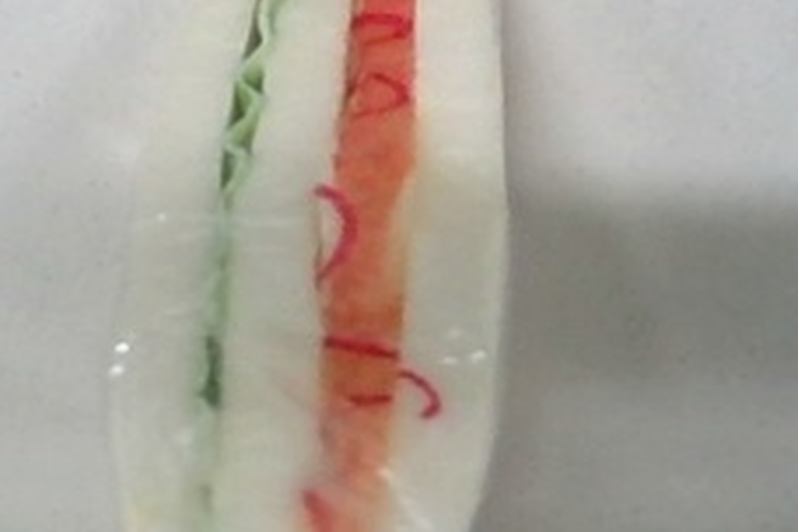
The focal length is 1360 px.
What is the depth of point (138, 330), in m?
0.164
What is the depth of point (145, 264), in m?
0.168
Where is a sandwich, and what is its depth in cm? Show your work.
Pixel: (316, 376)
Opposite edges: (115, 420), (496, 435)
Size in the image = √((496 - 115)² + (435 - 420)²) = 381 px
Real size ≈ 4.5 cm
Distance = focal length · real size / size in the image = 1360 · 4.5 / 381 = 16.1 cm
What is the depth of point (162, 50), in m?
0.227
